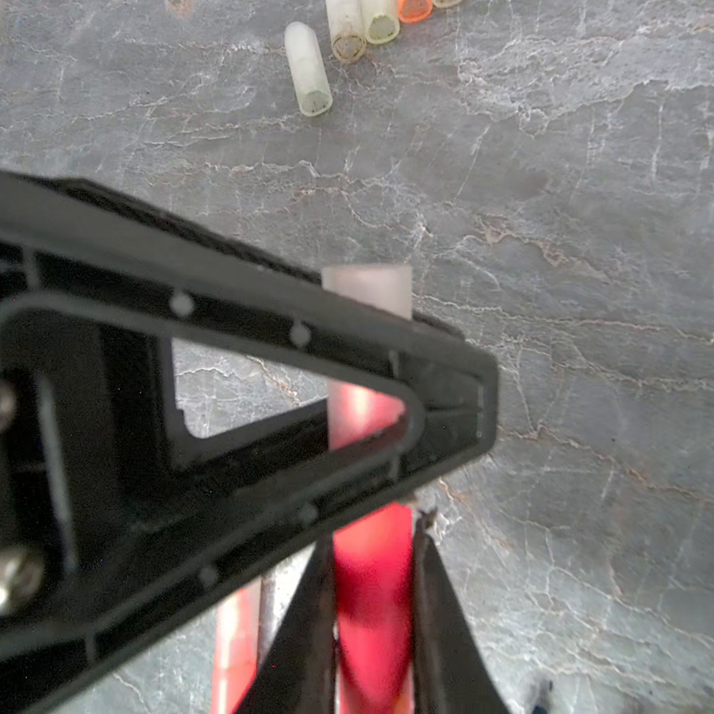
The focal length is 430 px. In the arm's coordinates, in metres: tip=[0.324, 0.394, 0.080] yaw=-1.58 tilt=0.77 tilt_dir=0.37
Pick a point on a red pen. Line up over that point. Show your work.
Red pen: at (375, 584)
Spot straight below the gripper: (367, 564)
Gap right in the image ≈ 0.007 m
Gap up in the image ≈ 0.002 m
Image right, in the arm's axes = (cos(yaw), sin(yaw)) = (cos(-1.58), sin(-1.58)) = (-0.009, -1.000)
Image up, in the arm's axes = (-sin(yaw), cos(yaw)) = (1.000, -0.009)
Move = gap right × image right + gap up × image up = 0.007 × (-0.009, -1.000) + 0.002 × (1.000, -0.009) = (0.002, -0.007) m
Target = tip + move = (0.324, 0.394) + (0.002, -0.007) = (0.326, 0.387) m
Distance to move = √(0.002² + (-0.007)²) = 0.007 m
Already lined up (within 0.02 m)? 0.007 < 0.02, so yes
